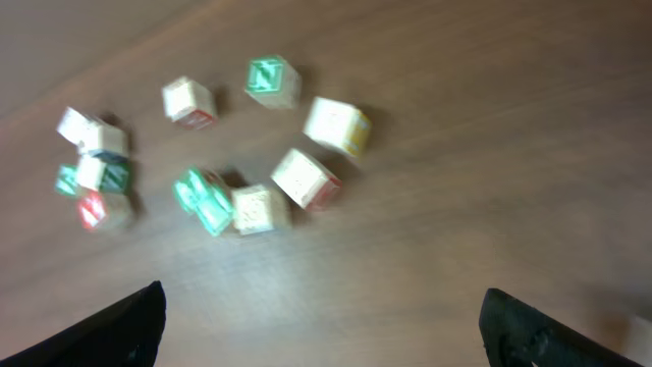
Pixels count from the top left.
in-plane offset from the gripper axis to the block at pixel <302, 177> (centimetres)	left by 1.6; down by 2.3
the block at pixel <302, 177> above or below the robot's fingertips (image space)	above
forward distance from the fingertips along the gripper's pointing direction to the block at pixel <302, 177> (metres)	0.143
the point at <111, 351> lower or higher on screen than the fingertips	lower
